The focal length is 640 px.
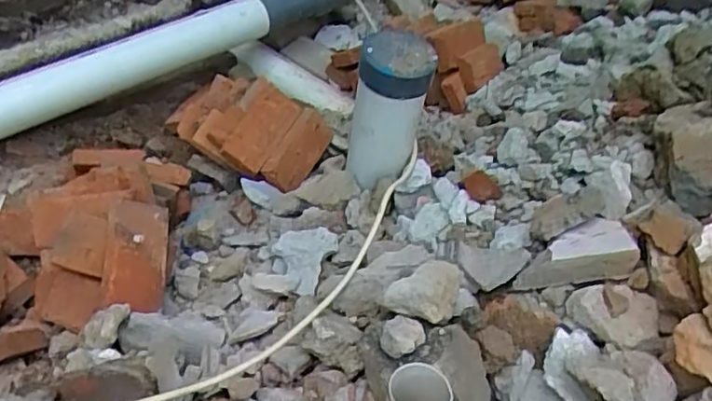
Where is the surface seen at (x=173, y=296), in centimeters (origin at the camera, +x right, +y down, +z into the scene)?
(-34.1, 17.9, 119.9)

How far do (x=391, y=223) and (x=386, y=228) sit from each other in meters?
0.013

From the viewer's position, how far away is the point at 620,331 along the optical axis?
2.582 ft

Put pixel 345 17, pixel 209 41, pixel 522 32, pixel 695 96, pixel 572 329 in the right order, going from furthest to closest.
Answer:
pixel 345 17, pixel 522 32, pixel 209 41, pixel 695 96, pixel 572 329

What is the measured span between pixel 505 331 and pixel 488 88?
96.1cm

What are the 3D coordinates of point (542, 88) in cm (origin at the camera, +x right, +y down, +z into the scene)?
(44.7, -26.9, 153.3)

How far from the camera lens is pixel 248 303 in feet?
3.514

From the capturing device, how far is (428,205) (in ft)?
3.640

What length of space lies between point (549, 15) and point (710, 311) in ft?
5.225

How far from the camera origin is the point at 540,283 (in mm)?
888

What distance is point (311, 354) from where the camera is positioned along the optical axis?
898mm

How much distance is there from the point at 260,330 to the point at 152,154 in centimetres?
92.9

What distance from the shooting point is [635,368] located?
736 mm

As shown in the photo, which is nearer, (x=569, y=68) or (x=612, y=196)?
(x=612, y=196)

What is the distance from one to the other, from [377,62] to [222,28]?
0.950 meters

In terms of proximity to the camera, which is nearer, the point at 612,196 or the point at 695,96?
the point at 612,196

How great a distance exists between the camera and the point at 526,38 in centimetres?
204.8

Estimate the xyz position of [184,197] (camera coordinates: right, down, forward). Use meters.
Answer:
(-0.402, -0.008, 1.501)

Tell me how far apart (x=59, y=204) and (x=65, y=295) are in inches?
7.23

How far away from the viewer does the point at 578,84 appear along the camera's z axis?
1.507 meters

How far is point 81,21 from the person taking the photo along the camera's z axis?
2471 mm

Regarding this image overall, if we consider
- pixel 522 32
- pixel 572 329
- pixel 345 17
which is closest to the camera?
pixel 572 329

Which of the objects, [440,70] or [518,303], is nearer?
[518,303]
